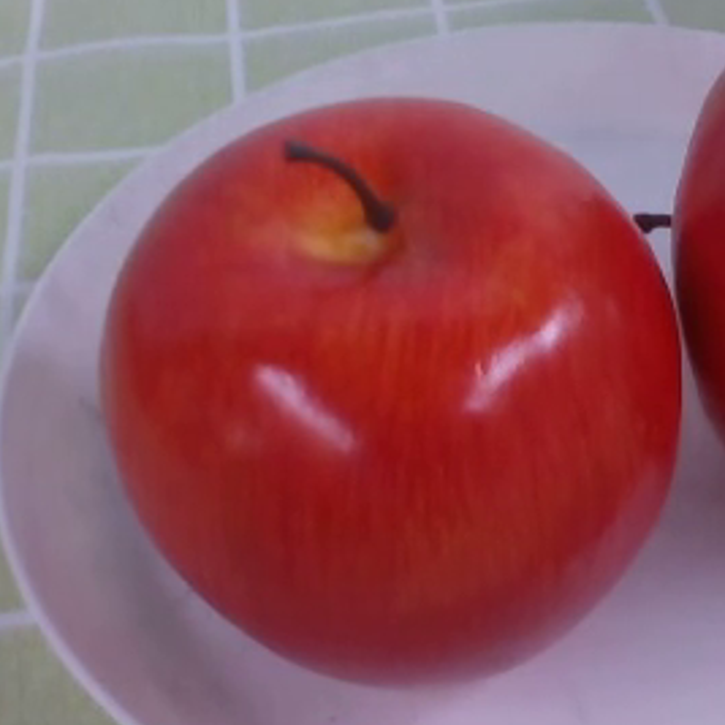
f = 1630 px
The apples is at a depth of 199 mm.
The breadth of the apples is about 78 mm.
